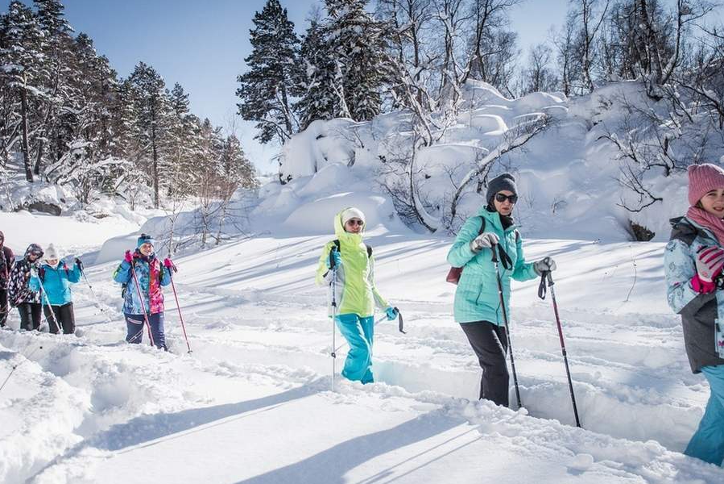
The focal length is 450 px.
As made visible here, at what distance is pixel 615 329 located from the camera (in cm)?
617

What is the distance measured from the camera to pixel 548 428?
9.75ft

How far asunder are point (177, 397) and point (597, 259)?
927cm

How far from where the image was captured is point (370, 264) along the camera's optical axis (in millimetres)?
5155

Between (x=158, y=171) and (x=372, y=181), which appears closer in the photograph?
(x=372, y=181)

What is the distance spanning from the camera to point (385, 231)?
695 inches

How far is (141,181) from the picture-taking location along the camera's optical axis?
42213 mm

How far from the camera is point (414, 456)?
283 centimetres

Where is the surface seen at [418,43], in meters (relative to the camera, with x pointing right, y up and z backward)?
(3.65, 12.68, -28.17)

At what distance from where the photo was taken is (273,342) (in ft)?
22.3

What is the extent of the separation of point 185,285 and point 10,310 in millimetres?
3662

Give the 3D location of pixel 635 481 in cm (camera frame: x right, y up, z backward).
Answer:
(149, -129, -240)

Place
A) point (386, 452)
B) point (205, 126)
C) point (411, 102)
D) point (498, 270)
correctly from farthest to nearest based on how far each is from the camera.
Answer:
point (205, 126) → point (411, 102) → point (498, 270) → point (386, 452)

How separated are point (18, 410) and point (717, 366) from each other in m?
4.86

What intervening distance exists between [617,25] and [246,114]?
26546 mm

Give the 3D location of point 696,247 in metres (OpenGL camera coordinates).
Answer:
(2.00, -0.03, -2.57)

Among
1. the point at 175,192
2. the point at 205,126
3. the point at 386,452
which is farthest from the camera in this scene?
the point at 205,126

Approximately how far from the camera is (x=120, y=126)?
37.9m

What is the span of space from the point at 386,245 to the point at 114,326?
8067mm

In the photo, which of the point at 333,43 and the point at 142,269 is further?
the point at 333,43

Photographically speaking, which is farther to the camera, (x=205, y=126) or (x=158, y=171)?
(x=205, y=126)

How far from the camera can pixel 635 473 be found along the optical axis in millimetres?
2472

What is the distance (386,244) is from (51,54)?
110 feet
